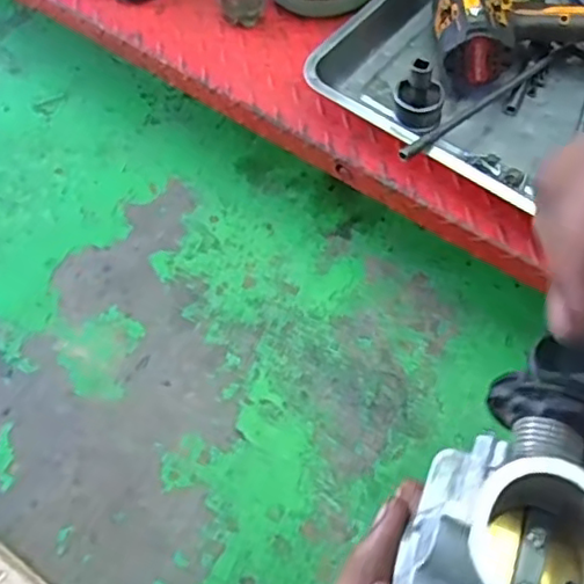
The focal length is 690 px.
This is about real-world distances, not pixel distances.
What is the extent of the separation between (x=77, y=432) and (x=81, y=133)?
1.293 ft

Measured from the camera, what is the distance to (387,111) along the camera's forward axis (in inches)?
28.74

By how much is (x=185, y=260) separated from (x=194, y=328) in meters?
0.088

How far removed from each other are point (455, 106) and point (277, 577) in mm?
501

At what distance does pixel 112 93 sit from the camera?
97.9 centimetres

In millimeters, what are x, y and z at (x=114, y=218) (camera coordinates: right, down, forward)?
(-214, -95, 884)

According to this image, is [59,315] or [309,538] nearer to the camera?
[309,538]

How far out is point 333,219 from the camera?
860 millimetres

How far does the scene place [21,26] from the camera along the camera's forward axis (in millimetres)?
1035

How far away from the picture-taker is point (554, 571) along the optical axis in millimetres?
185

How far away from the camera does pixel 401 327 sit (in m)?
0.794

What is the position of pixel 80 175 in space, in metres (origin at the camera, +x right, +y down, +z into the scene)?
(-0.266, -0.153, 0.920)

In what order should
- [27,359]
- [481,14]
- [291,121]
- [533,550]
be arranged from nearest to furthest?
[533,550], [481,14], [291,121], [27,359]

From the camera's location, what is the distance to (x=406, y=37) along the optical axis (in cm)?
76.9

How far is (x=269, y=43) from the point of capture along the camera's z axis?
31.39 inches

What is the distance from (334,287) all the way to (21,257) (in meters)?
0.369

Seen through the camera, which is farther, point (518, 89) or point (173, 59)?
point (173, 59)

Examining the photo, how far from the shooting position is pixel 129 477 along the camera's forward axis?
0.757m

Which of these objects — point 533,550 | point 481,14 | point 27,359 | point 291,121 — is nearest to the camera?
point 533,550

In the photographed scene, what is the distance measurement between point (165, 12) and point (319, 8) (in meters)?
0.189

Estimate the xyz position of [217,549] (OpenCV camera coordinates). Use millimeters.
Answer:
(-65, 238, 717)

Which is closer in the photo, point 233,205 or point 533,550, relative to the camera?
point 533,550

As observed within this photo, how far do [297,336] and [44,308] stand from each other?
0.941ft
